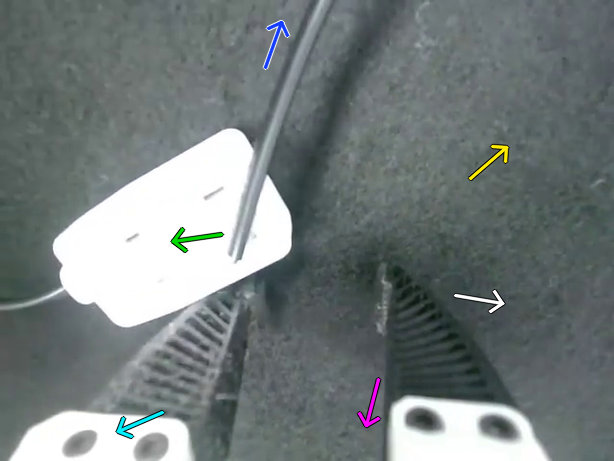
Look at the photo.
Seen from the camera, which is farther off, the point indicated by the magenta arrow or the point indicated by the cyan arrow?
The point indicated by the magenta arrow
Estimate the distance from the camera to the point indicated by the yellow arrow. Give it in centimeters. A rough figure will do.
Approx. 11 cm
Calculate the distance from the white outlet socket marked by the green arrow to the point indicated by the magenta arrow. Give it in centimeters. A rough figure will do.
Approx. 8 cm
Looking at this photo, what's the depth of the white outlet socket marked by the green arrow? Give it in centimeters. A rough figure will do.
Approx. 11 cm
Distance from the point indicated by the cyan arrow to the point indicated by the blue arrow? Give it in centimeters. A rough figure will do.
Approx. 9 cm
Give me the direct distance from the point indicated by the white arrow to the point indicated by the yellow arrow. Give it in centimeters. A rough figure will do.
Approx. 4 cm
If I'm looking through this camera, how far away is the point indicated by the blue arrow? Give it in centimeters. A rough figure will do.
Approx. 10 cm
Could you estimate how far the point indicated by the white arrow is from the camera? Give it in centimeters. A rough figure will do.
Approx. 12 cm
